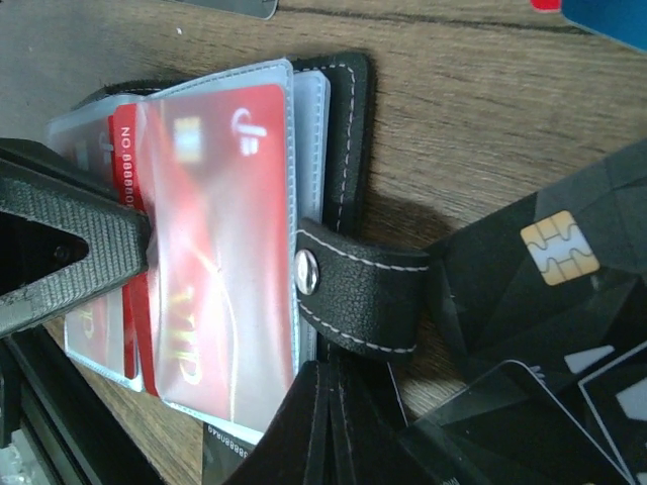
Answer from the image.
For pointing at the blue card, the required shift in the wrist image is up.
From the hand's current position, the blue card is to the right.
